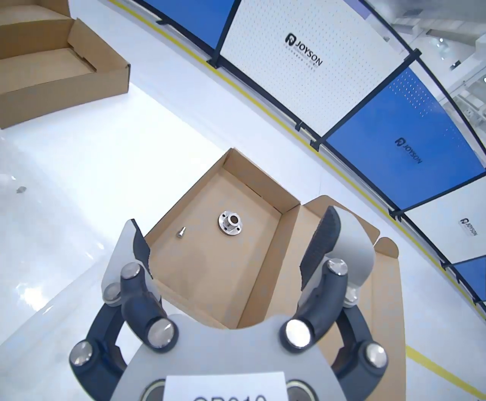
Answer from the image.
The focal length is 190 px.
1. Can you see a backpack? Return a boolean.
false
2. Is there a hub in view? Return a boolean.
true
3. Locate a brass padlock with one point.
no brass padlock visible
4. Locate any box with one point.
(x=246, y=273)
